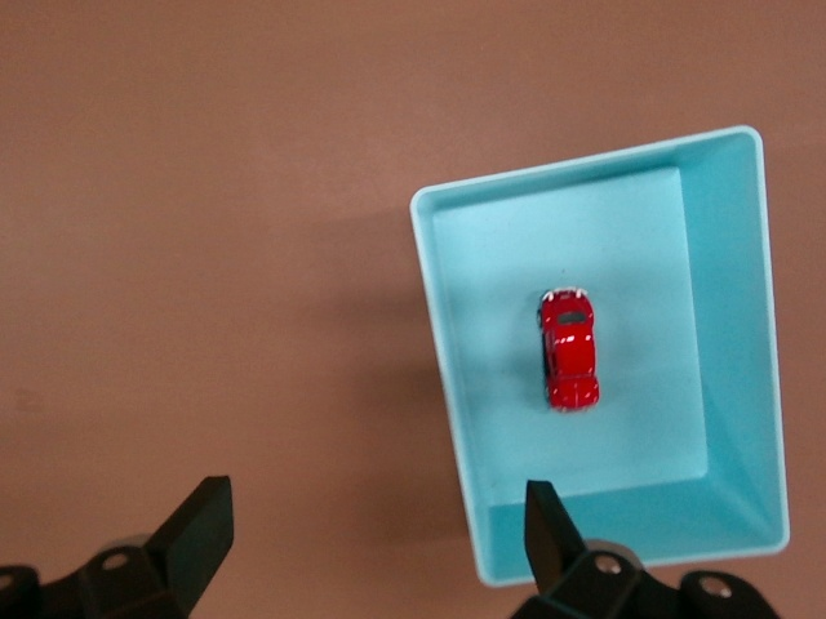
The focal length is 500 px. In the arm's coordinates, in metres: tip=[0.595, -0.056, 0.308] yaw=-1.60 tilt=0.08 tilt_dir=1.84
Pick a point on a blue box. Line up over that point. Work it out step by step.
Blue box: pixel (581, 167)
Spot straight below the gripper: (425, 330)
Offset right in the picture ≈ 0.117 m
Offset up in the picture ≈ 0.133 m
Picture right, in the arm's axes = (cos(yaw), sin(yaw)) = (cos(-1.60), sin(-1.60)) = (-0.029, -1.000)
Picture up, in the arm's axes = (-sin(yaw), cos(yaw)) = (1.000, -0.029)
Move = offset right · picture right + offset up · picture up = 0.117 · (-0.029, -1.000) + 0.133 · (1.000, -0.029) = (0.130, -0.121) m
New position = tip + move = (0.595, -0.056) + (0.130, -0.121) = (0.725, -0.177) m
Length of the move = √(0.130² + (-0.121)²) = 0.178 m
Lined up to begin with (within 0.02 m)? 0.178 ≥ 0.02, so no
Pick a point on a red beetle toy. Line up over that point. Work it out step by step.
Red beetle toy: pixel (568, 350)
Spot straight below the gripper: (425, 330)
Offset right in the picture ≈ 0.122 m
Offset up in the picture ≈ -0.011 m
Picture right, in the arm's axes = (cos(yaw), sin(yaw)) = (cos(-1.60), sin(-1.60)) = (-0.029, -1.000)
Picture up, in the arm's axes = (-sin(yaw), cos(yaw)) = (1.000, -0.029)
Move = offset right · picture right + offset up · picture up = 0.122 · (-0.029, -1.000) + (-0.011) · (1.000, -0.029) = (-0.015, -0.122) m
New position = tip + move = (0.595, -0.056) + (-0.015, -0.122) = (0.580, -0.178) m
Length of the move = √((-0.015)² + (-0.122)²) = 0.123 m
Lined up to begin with (within 0.02 m)? 0.123 ≥ 0.02, so no
